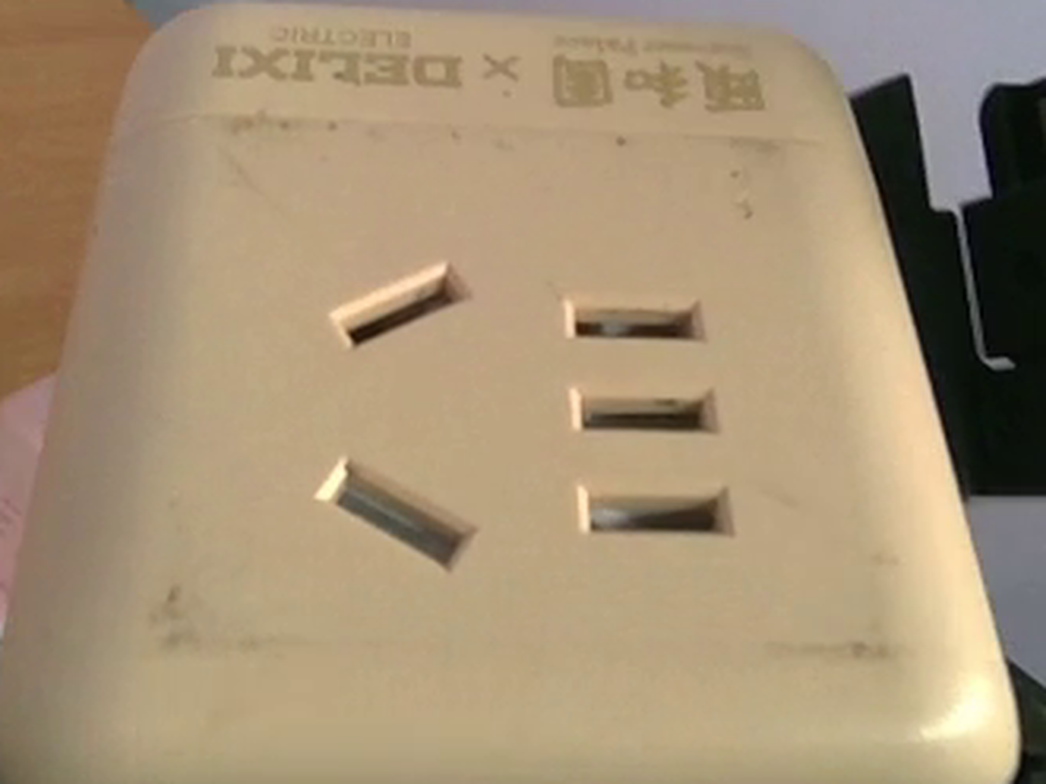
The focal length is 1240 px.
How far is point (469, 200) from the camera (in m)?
0.08
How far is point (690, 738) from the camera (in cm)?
6.1
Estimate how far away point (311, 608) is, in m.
0.06
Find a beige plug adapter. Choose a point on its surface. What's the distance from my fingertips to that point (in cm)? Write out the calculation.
Where the fingertips would meet: at (487, 691), depth: about 9.5 cm
Beige plug adapter: at (494, 516), depth: about 6.8 cm
Forward = object depth - fingertip depth = 6.8 - 9.5 = -2.7 cm
Right of the fingertips: about 0.0 cm
Down from the fingertips: about -1.9 cm
Distance = sqrt(forward^2 + right^2 + down^2) = sqrt((-2.7)^2 + 0.0^2 + (-1.9)^2) = 3.3 cm
